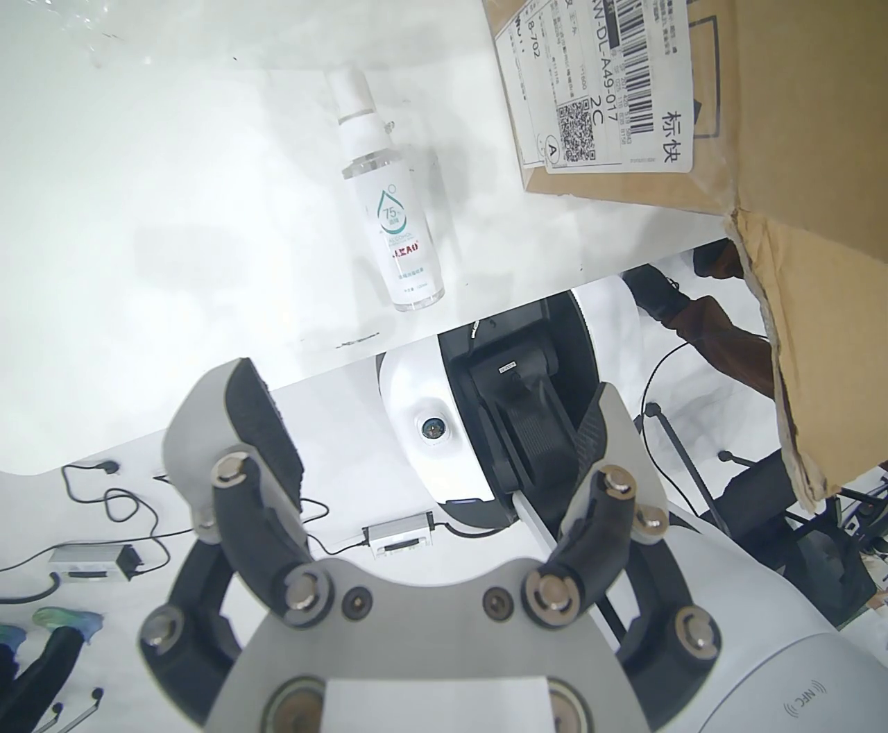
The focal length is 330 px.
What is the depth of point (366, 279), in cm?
24.9
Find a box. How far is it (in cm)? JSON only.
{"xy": [772, 100], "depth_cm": 7.6}
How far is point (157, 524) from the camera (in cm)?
108.2
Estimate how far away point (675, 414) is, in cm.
140.0
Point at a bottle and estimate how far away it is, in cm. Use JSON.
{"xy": [377, 174], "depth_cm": 18.6}
